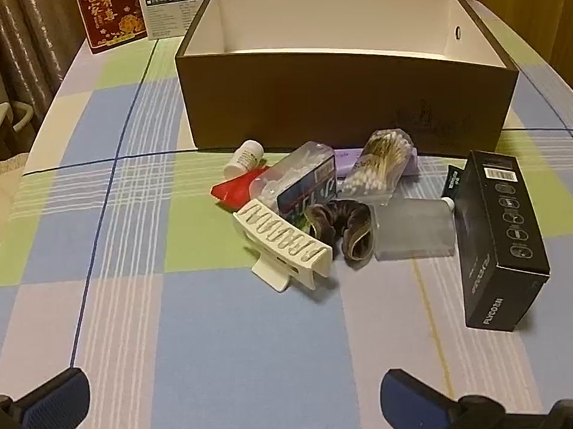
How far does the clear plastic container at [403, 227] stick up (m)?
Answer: 0.030
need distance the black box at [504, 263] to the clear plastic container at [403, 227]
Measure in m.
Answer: 0.109
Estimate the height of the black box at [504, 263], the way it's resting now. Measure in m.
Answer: 0.079
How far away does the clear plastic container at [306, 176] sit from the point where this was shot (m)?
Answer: 0.369
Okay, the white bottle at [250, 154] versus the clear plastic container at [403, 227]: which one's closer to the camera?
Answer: clear plastic container
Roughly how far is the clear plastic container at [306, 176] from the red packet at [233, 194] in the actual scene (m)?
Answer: 0.074
